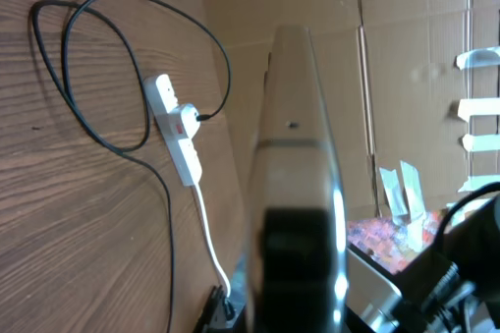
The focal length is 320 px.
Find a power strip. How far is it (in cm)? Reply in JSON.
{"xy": [176, 117], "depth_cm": 52.4}
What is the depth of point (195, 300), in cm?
59.4
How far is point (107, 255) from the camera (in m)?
0.372
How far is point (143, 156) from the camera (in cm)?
48.3
